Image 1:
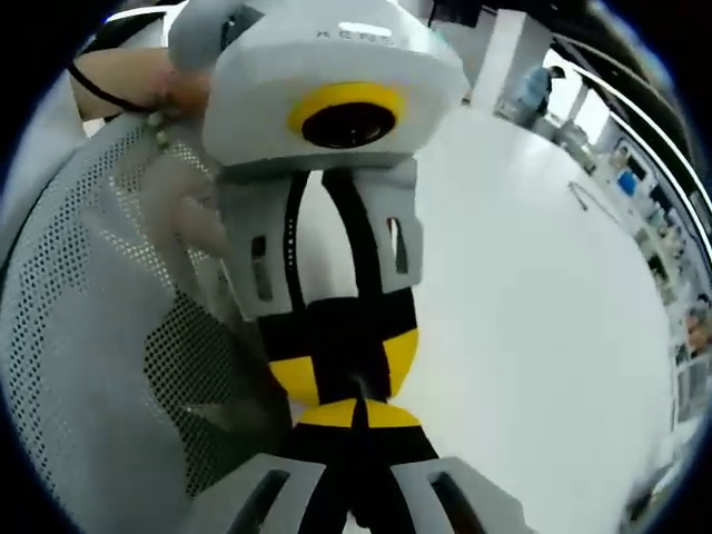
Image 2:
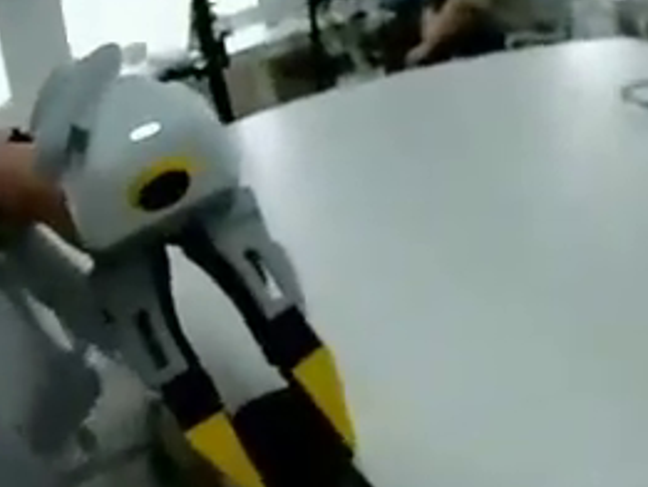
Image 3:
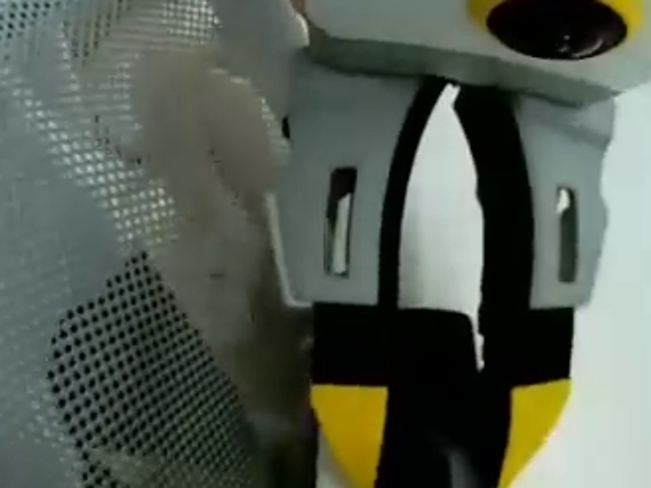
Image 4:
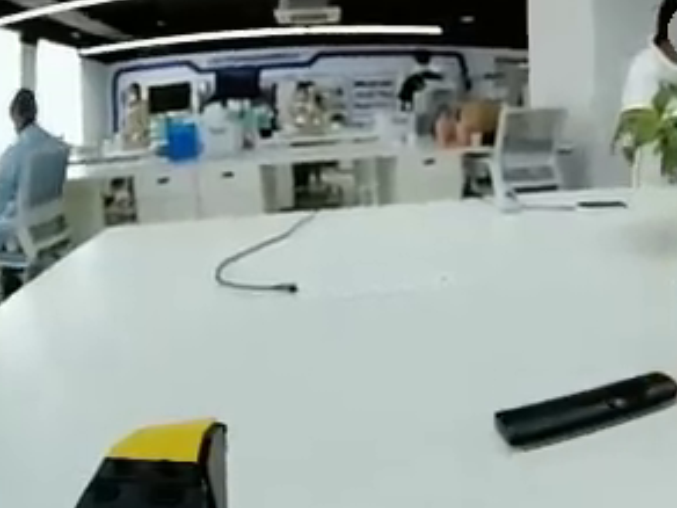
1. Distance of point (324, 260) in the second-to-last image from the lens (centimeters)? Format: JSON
{"answer_cm": 10.1}
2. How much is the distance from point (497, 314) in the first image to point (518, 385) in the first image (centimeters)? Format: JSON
{"answer_cm": 6.6}
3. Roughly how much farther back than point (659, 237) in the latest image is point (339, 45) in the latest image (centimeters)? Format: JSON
{"answer_cm": 404.2}
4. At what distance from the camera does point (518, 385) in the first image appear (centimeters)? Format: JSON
{"answer_cm": 14.7}
